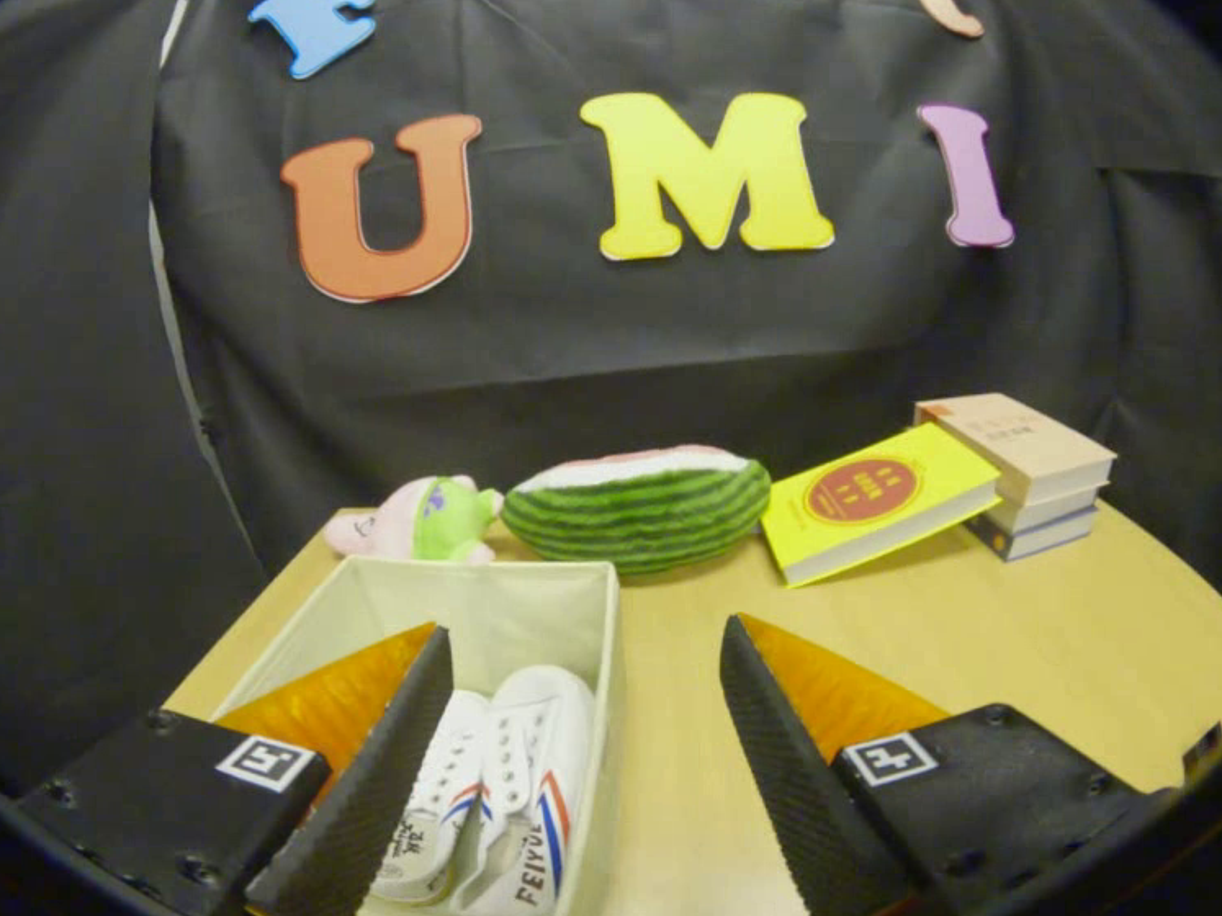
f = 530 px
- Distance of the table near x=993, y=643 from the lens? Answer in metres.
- Approximately 0.344 m.
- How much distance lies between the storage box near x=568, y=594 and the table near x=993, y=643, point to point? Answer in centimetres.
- Somewhere around 42.7 cm.
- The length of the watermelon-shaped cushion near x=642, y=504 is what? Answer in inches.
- Around 11.2 in long.
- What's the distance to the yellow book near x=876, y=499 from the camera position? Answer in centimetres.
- Its depth is about 52.4 cm.
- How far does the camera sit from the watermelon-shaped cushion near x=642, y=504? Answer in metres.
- I'd estimate 0.515 m.
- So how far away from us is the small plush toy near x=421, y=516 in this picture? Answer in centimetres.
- About 54.4 cm from the camera.
